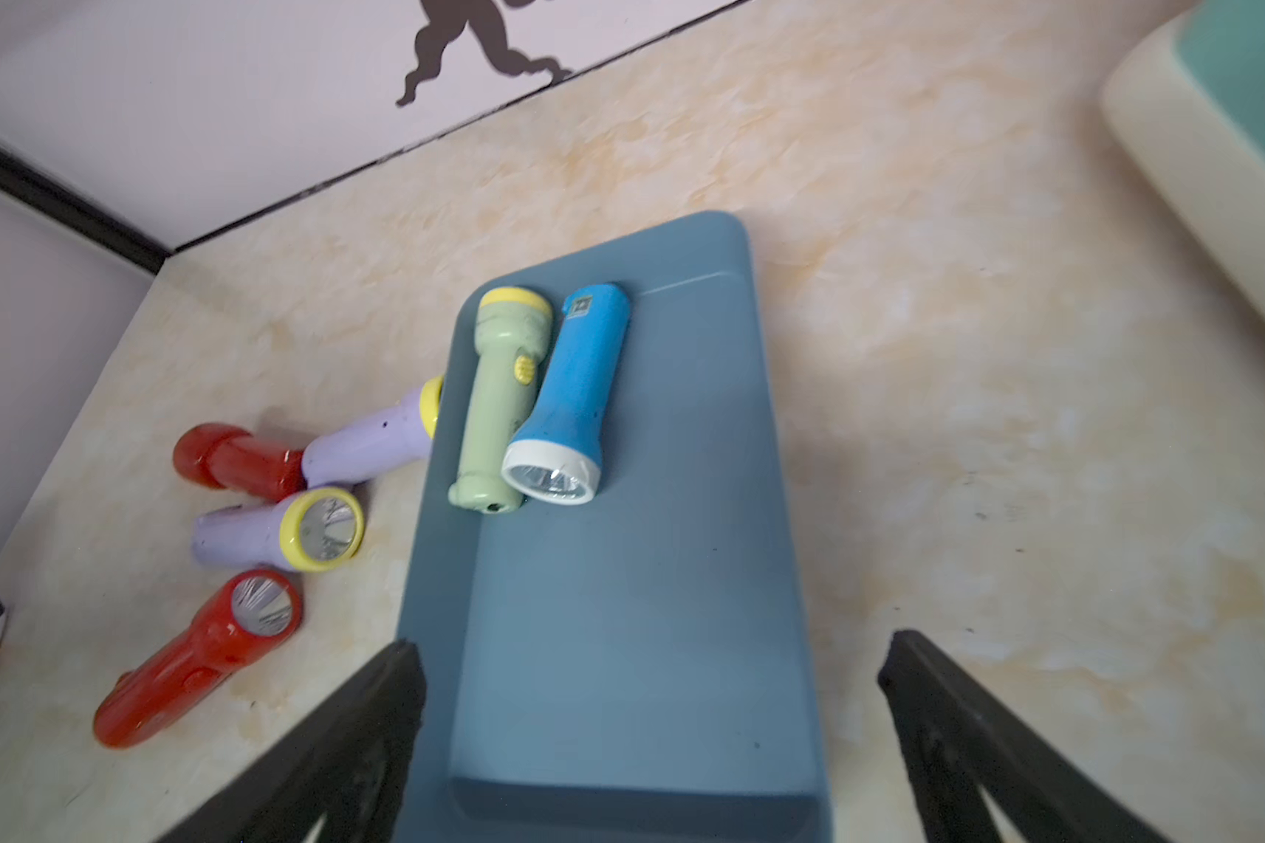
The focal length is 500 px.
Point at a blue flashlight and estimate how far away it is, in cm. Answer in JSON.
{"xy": [552, 466], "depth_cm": 23.8}
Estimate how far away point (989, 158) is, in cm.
27.2
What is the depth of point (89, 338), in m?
0.630
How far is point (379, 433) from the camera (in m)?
0.307
